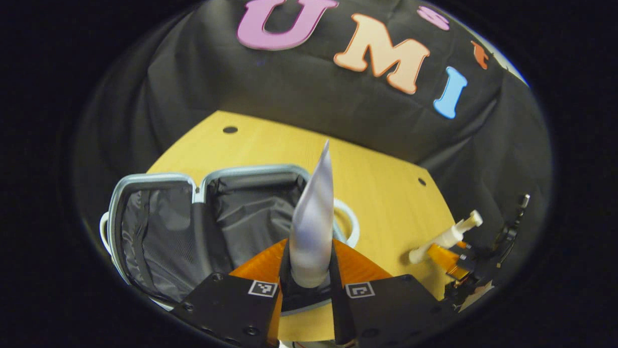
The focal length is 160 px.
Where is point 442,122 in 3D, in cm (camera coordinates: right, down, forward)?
(58.7, -26.0, 49.5)

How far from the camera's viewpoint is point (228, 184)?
29.2 cm

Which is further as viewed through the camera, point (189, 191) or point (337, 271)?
point (189, 191)

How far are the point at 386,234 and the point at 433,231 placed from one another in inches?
9.24

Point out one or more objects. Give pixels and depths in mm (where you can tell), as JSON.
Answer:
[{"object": "pump bottle", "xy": [443, 236]}, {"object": "white tube", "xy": [312, 226]}, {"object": "wooden table", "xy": [383, 192], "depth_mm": 479}, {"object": "suitcase", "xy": [157, 192]}]

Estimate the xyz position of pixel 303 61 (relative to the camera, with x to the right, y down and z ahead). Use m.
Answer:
(-0.021, -0.400, 0.390)

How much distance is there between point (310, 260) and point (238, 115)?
2.225ft

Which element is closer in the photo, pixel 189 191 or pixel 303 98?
pixel 189 191

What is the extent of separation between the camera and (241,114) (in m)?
0.572

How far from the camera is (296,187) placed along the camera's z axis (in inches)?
14.33

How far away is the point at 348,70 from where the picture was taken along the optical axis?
1.323 ft

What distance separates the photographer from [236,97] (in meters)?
0.506

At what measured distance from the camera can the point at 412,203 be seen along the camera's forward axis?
47.7cm

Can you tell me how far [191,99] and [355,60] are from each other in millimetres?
668

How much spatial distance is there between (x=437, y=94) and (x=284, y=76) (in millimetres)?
594

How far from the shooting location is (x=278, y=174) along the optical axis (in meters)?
0.336

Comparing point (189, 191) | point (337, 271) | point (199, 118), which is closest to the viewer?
point (337, 271)

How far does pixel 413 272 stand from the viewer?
0.266 metres
